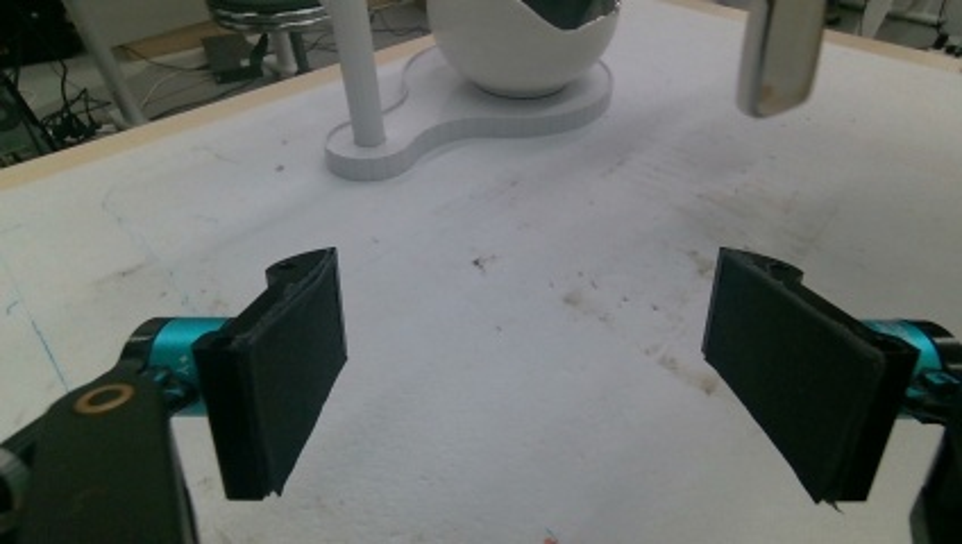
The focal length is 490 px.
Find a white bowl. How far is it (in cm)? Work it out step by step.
Location: (522, 57)
Endpoints: (441, 48), (604, 48)
Size in pixels = 604 - 441 = 163 px
True size: about 11.3 cm
Depth = focal length * true size / size in pixels = 490 * 11.3 / 163 = 34.0 cm
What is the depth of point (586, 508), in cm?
16.7
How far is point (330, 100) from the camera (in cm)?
39.2
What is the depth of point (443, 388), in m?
0.20
